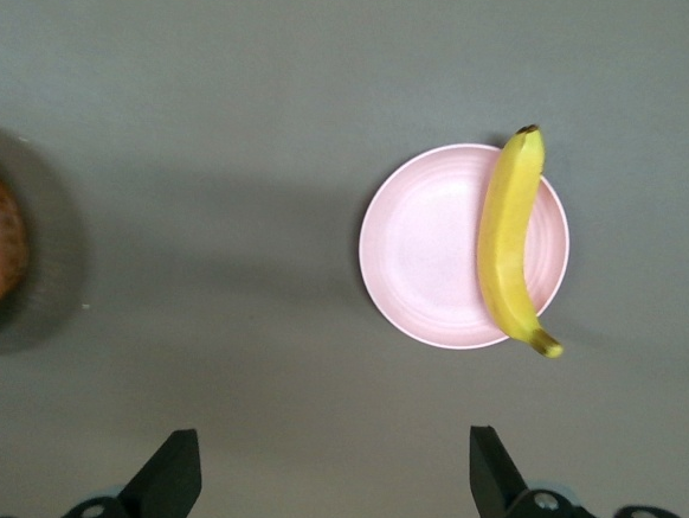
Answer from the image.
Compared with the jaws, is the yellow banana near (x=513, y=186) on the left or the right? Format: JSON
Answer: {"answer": "right"}
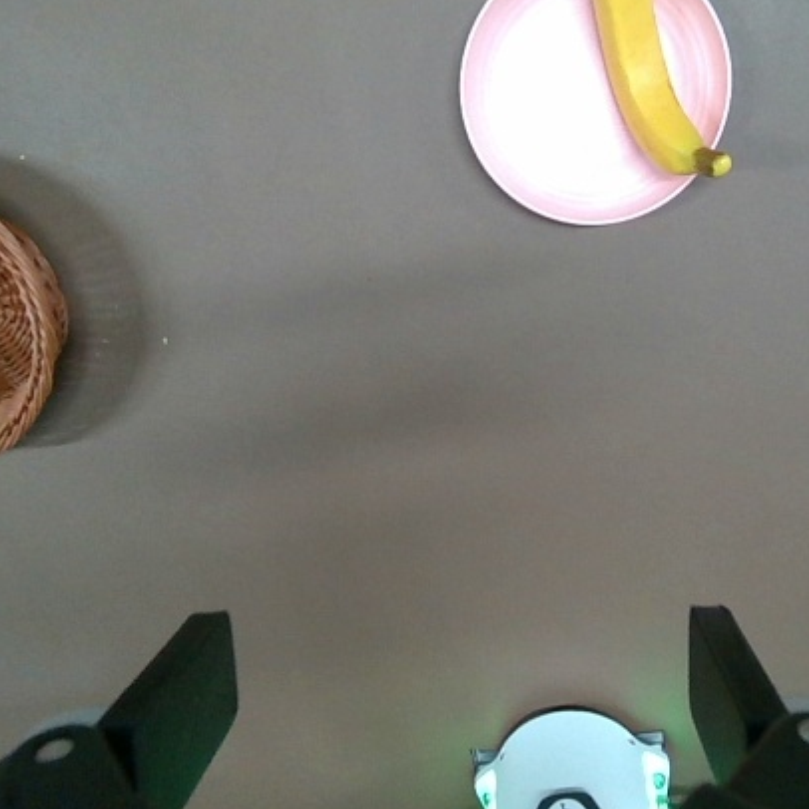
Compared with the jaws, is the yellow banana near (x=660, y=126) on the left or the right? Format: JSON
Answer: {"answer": "right"}
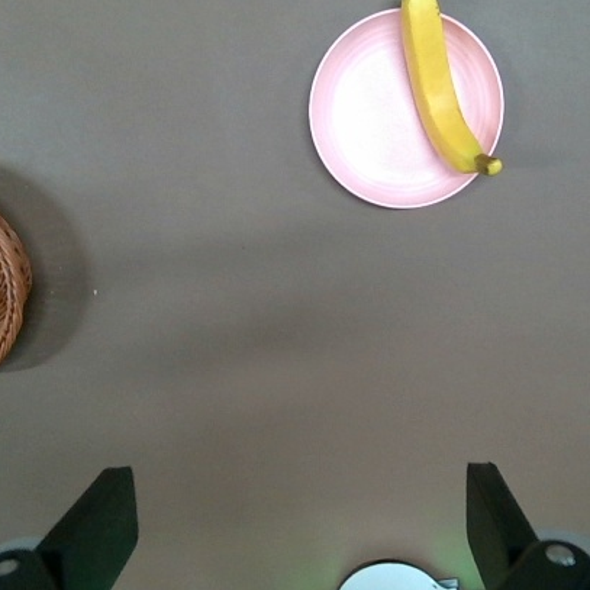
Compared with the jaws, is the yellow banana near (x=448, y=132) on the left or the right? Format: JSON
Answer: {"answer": "right"}
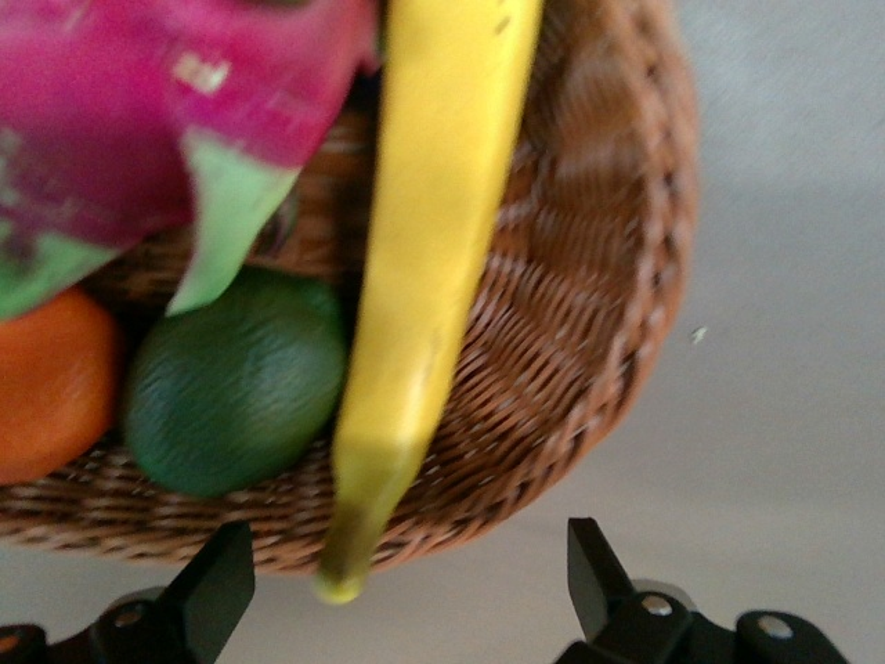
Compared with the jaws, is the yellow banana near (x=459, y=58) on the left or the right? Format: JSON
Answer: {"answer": "right"}
